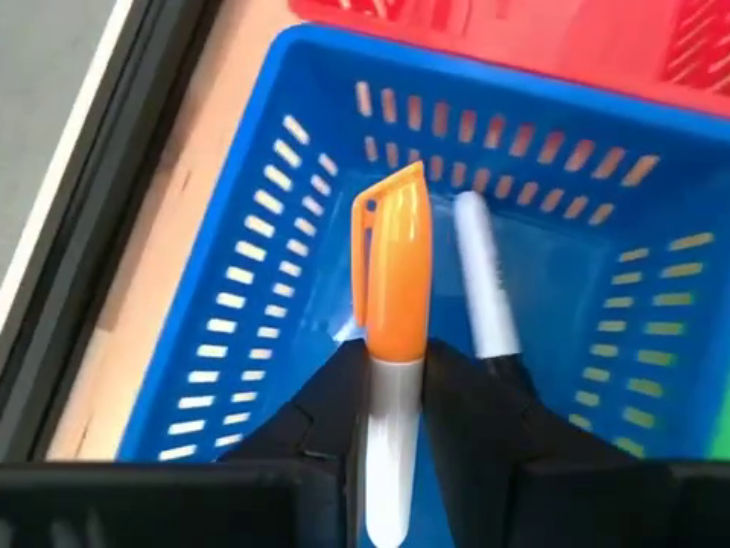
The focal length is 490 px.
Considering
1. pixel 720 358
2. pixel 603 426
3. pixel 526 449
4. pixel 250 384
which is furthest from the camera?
pixel 250 384

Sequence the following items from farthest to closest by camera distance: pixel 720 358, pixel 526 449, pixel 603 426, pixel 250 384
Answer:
pixel 250 384, pixel 603 426, pixel 720 358, pixel 526 449

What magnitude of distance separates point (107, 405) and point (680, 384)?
17.4cm

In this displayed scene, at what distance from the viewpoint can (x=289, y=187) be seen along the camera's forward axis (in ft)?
0.456

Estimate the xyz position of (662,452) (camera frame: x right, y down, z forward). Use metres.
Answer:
(0.060, 0.036, 0.100)

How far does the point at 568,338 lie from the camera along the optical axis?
15.1cm

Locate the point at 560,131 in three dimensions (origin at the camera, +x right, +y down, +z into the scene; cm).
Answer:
(4.5, -3.3, 11.6)

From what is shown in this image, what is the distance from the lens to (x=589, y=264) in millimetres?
152

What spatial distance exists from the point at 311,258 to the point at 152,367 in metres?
0.064

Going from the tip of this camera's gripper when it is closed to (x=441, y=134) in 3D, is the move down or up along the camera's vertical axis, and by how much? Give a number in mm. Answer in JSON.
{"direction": "up", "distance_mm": 58}

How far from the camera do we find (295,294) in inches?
6.24

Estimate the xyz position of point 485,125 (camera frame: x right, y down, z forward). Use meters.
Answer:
(0.030, -0.037, 0.123)

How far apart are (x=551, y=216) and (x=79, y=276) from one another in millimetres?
156

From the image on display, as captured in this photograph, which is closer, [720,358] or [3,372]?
[720,358]

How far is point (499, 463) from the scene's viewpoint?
0.064m

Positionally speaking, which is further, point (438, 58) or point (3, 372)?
point (3, 372)

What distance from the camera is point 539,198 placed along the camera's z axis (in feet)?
0.476

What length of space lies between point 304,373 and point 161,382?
0.189 feet

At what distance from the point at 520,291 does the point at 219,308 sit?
0.298 feet

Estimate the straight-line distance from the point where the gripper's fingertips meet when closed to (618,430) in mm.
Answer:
56

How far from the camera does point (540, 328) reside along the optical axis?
15.3 cm

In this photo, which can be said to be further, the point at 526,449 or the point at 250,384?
the point at 250,384

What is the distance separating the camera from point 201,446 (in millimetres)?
137

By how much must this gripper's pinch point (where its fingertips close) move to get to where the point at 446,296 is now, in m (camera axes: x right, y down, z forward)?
(0.019, -0.013, 0.049)

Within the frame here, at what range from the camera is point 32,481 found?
34 mm

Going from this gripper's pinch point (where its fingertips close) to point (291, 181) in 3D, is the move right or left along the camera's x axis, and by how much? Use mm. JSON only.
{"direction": "left", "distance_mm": 28}

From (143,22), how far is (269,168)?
0.294 feet
